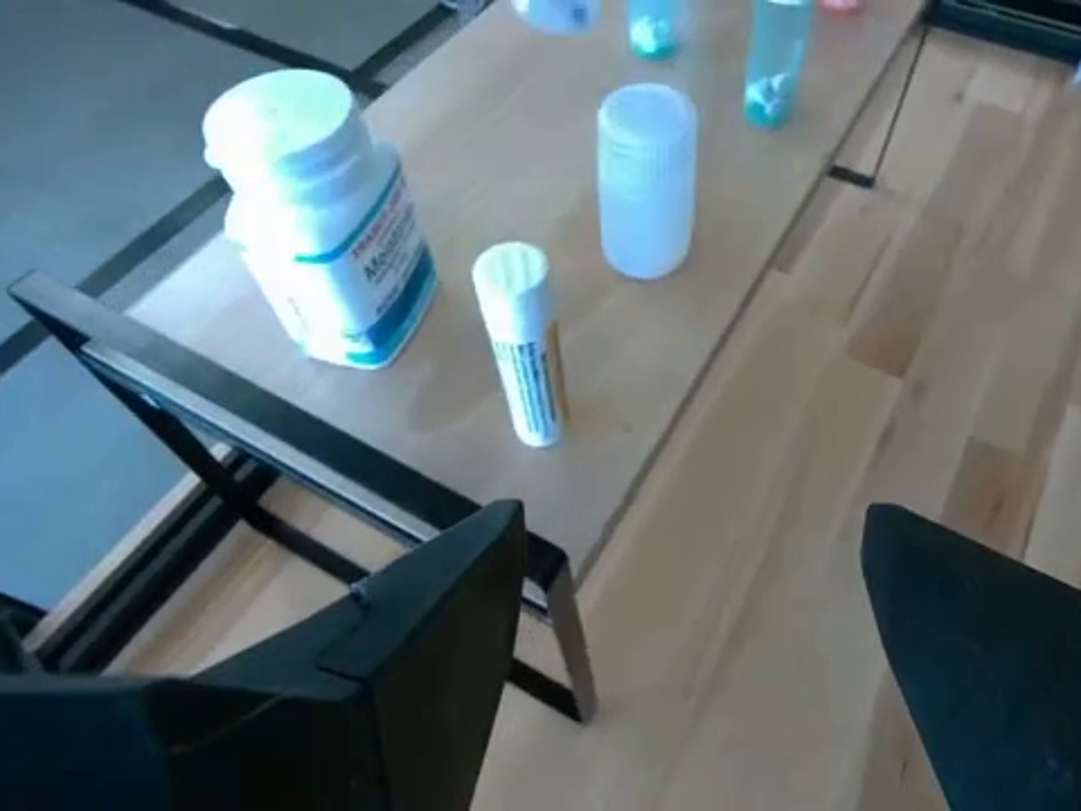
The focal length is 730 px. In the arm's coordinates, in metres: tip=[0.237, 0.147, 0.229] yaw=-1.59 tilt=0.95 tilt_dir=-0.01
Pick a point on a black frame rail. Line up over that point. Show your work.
Black frame rail: at (179, 393)
Where the gripper would land: (672, 781)
Offset right in the picture ≈ -0.143 m
Offset up in the picture ≈ 0.074 m
Picture right, in the arm's axes = (cos(yaw), sin(yaw)) = (cos(-1.59), sin(-1.59)) = (-0.019, -1.000)
Picture up, in the arm's axes = (-sin(yaw), cos(yaw)) = (1.000, -0.019)
Move = offset right · picture right + offset up · picture up = -0.143 · (-0.019, -1.000) + 0.074 · (1.000, -0.019) = (0.077, 0.142) m
Goal = tip + move = (0.237, 0.147) + (0.077, 0.142) = (0.314, 0.289) m
Length of the move = √(0.077² + 0.142²) = 0.162 m
Lined up to begin with (within 0.02 m)? 0.162 ≥ 0.02, so no
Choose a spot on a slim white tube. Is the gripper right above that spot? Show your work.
Slim white tube: at (510, 269)
Where the gripper would land: (672, 781)
Offset right in the picture ≈ -0.042 m
Offset up in the picture ≈ 0.079 m
Picture right, in the arm's axes = (cos(yaw), sin(yaw)) = (cos(-1.59), sin(-1.59)) = (-0.019, -1.000)
Picture up, in the arm's axes = (-sin(yaw), cos(yaw)) = (1.000, -0.019)
Move = offset right · picture right + offset up · picture up = -0.042 · (-0.019, -1.000) + 0.079 · (1.000, -0.019) = (0.080, 0.040) m
Goal = tip + move = (0.237, 0.147) + (0.080, 0.040) = (0.317, 0.187) m
Length of the move = √(0.080² + 0.040²) = 0.089 m
Lined up (within 0.02 m)? 0.089 ≥ 0.02, so no
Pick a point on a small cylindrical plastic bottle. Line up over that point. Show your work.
Small cylindrical plastic bottle: at (775, 88)
Where the gripper would land: (672, 781)
Offset right in the picture ≈ 0.044 m
Offset up in the picture ≈ 0.238 m
Picture right, in the arm's axes = (cos(yaw), sin(yaw)) = (cos(-1.59), sin(-1.59)) = (-0.019, -1.000)
Picture up, in the arm's axes = (-sin(yaw), cos(yaw)) = (1.000, -0.019)
Move = offset right · picture right + offset up · picture up = 0.044 · (-0.019, -1.000) + 0.238 · (1.000, -0.019) = (0.237, -0.049) m
Goal = tip + move = (0.237, 0.147) + (0.237, -0.049) = (0.474, 0.098) m
Length of the move = √(0.237² + (-0.049)²) = 0.242 m
Lined up to begin with (within 0.02 m)? 0.242 ≥ 0.02, so no
